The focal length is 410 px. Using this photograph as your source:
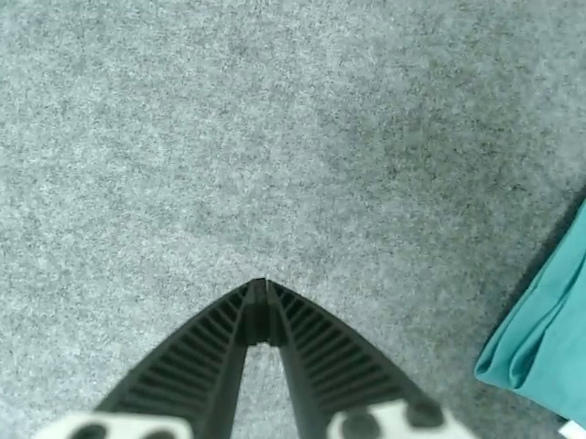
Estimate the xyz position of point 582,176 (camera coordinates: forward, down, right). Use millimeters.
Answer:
(238, -26, 167)

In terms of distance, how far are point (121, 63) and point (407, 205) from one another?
0.605ft

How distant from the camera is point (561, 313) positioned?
23.8 cm

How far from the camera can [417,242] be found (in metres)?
0.24

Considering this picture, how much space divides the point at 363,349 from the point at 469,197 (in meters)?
0.17

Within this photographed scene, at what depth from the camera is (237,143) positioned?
240mm

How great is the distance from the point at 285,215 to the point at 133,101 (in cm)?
11.0

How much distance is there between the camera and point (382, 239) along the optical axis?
0.24 meters

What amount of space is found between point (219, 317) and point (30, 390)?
21.3cm

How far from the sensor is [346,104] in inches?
9.31

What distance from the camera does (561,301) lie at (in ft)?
0.78

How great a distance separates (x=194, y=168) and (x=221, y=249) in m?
0.05

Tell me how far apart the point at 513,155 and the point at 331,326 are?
0.19 meters

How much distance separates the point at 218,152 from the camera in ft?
0.79

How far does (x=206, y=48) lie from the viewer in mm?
237

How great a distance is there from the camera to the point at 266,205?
0.24 meters

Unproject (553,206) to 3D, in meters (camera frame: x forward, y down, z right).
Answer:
(0.239, -0.008, 0.151)

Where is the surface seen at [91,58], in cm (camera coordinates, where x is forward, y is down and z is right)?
(23.9, -9.3, -11.5)
